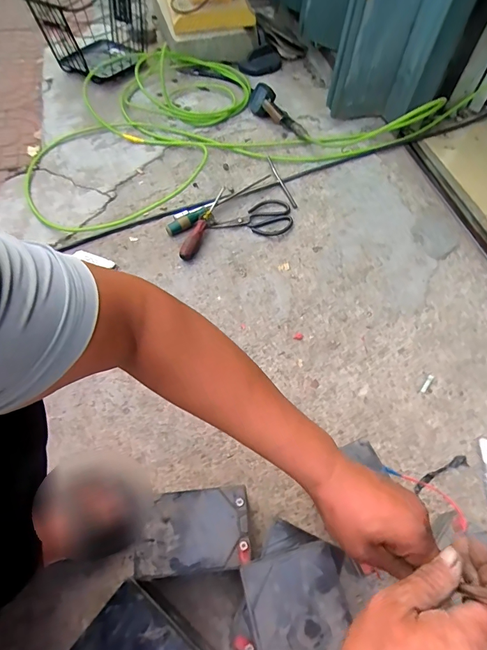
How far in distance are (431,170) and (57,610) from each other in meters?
1.165

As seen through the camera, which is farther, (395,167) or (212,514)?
(395,167)

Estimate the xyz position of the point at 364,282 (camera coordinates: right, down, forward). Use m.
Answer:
(0.256, -0.090, 0.823)

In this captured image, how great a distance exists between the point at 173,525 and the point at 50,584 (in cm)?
23.0

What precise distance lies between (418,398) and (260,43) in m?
1.501

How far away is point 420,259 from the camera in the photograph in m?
0.822

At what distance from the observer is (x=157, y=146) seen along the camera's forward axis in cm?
113.9

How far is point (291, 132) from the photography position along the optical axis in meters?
1.109

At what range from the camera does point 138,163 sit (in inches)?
43.57

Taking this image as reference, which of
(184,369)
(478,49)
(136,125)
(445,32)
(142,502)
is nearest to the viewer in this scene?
(184,369)

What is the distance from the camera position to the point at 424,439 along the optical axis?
0.652 m

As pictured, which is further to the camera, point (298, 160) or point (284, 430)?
point (298, 160)

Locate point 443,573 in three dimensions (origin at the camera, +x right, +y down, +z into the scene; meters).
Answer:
(0.146, 0.181, 0.287)

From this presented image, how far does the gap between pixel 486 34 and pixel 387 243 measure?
2.022 ft

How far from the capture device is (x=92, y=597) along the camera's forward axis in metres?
0.555

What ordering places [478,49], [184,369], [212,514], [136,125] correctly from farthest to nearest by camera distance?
[136,125] > [478,49] > [212,514] > [184,369]

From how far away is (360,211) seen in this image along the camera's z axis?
0.931 meters

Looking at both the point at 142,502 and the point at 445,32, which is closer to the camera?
the point at 142,502

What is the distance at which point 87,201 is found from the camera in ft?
3.286

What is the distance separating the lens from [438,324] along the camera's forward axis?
76.0 cm

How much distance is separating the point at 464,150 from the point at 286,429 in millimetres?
1048

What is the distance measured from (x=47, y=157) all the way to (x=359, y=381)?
40.46 inches

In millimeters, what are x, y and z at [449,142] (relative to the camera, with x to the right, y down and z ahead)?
(558, -495, 1058)
